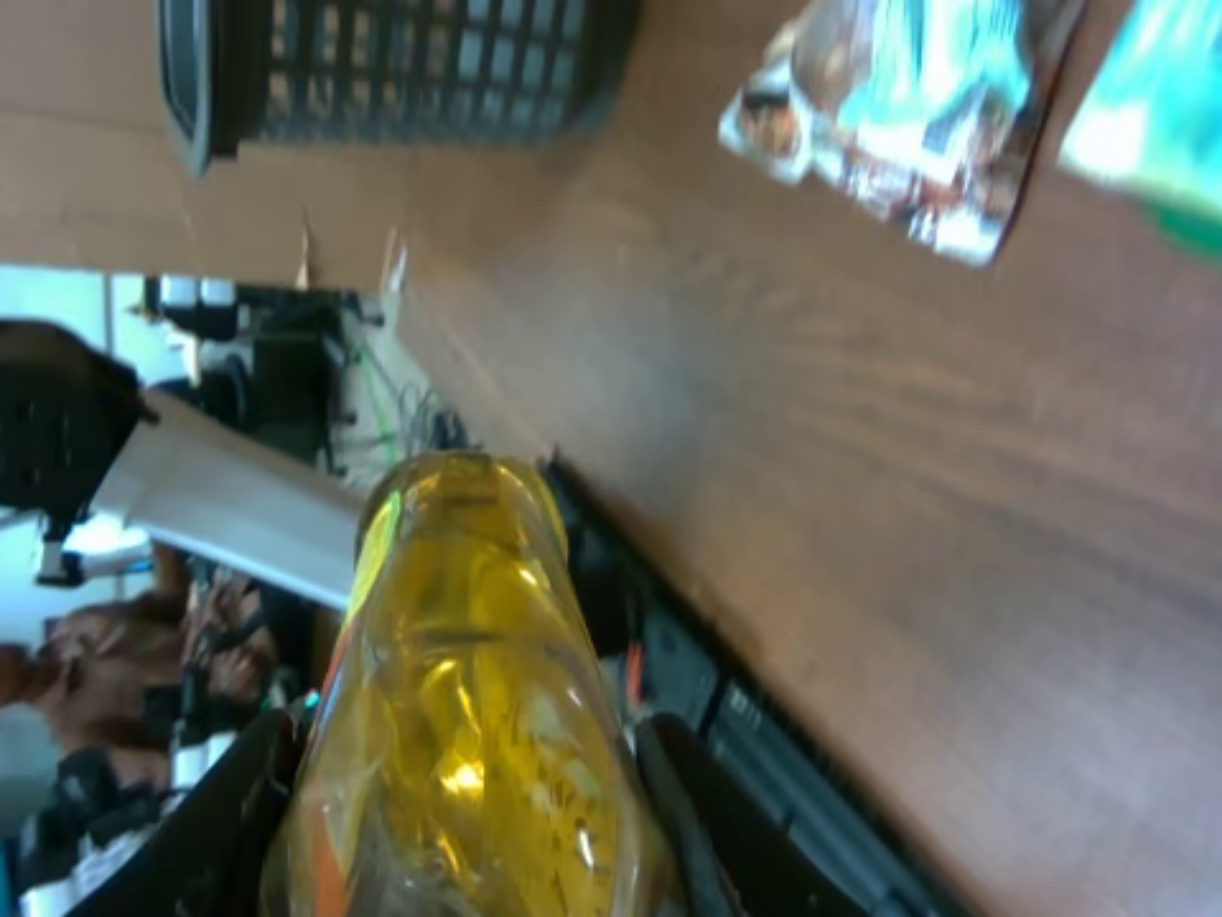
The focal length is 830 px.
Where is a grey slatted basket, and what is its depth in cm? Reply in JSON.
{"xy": [291, 72], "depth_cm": 49.6}
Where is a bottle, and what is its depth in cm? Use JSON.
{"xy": [467, 811], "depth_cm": 8.5}
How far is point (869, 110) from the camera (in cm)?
32.7
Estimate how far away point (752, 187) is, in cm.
46.2
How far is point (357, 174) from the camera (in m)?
0.925
